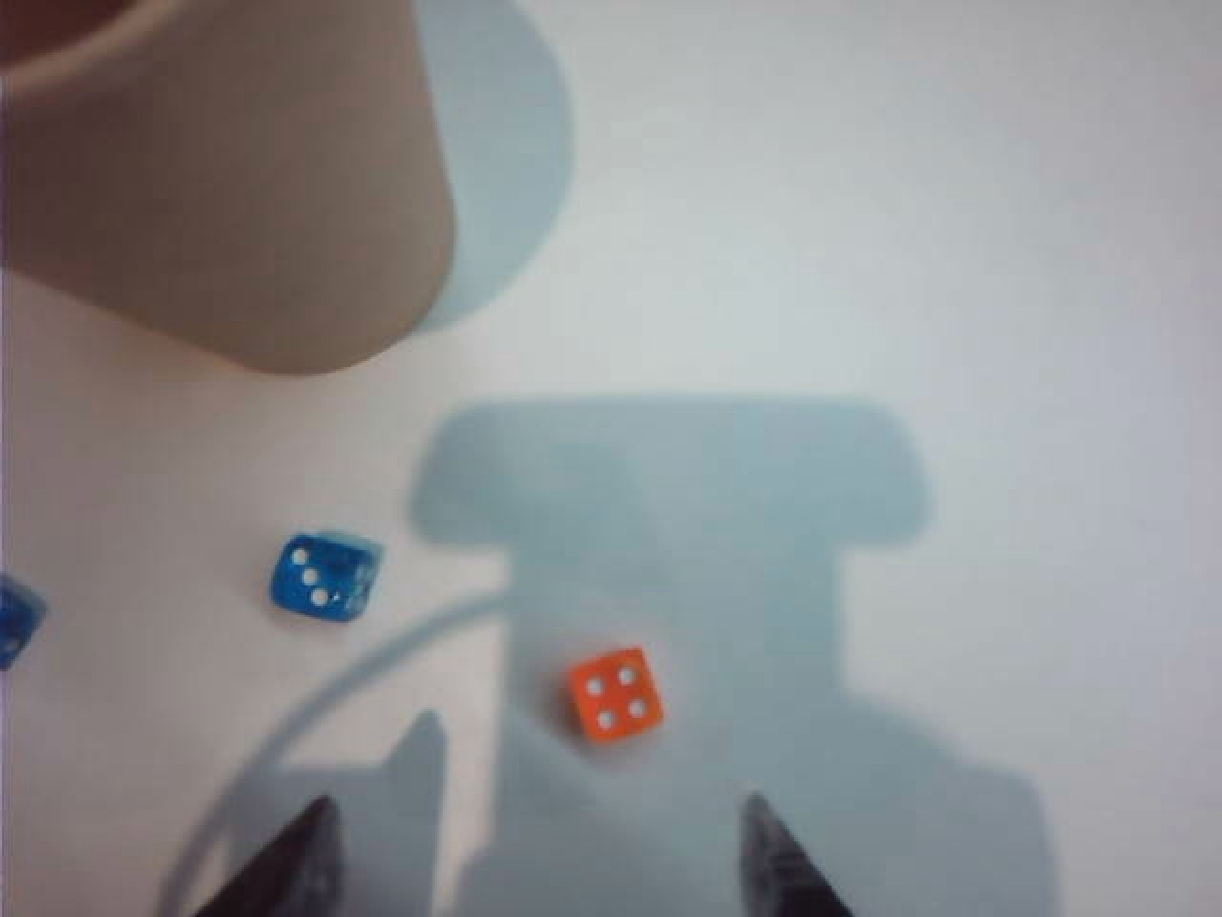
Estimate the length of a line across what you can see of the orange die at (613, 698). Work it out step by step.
Real span ~ 1.3 cm
Edge pixels: (601, 654), (625, 738)
Apparent span = sqrt((625 - 601)**2 + (738 - 654)**2) = 87 px
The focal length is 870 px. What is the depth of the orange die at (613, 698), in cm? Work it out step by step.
Distance from the camera = focal length * real span / apparent span = 870 * 1.3 / 87 = 13.0 cm
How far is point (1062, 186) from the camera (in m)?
0.16
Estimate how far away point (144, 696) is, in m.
0.14
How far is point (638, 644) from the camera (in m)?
0.14
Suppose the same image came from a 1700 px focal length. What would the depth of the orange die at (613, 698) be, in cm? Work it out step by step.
Distance from the camera = focal length * real span / apparent span = 1700 * 1.3 / 87 = 25.4 cm
